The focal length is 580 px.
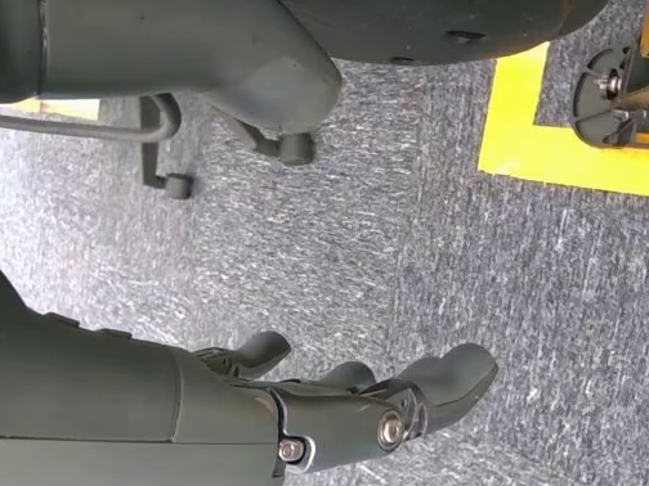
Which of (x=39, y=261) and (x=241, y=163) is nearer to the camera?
(x=241, y=163)

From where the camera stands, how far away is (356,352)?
0.759 metres

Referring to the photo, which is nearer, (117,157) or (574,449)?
(574,449)

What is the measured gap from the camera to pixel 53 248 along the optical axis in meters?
1.312

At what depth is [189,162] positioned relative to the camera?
992 mm

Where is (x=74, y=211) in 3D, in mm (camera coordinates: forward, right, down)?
(1250, -534, -67)

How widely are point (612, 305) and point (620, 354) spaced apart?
48 millimetres

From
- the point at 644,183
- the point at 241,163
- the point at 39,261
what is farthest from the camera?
the point at 39,261

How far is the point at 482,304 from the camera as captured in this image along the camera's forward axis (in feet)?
2.124

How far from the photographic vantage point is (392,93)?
0.731 metres

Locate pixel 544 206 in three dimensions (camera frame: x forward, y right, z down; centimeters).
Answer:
(60.4, 23.3, -3.9)

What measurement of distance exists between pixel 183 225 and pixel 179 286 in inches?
4.14

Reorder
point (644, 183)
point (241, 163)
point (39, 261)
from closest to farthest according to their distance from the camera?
point (644, 183)
point (241, 163)
point (39, 261)

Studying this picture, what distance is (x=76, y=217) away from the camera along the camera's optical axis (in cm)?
124.4

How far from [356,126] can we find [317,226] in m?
0.147

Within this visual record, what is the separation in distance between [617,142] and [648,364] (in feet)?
0.704

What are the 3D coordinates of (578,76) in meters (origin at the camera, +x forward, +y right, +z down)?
(0.575, 0.257, -0.169)

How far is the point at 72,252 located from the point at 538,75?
3.358 feet

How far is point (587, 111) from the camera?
556mm

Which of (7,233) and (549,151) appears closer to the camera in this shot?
(549,151)

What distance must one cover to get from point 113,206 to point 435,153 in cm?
71.6

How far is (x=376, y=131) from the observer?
0.746m

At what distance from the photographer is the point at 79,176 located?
1.235 meters
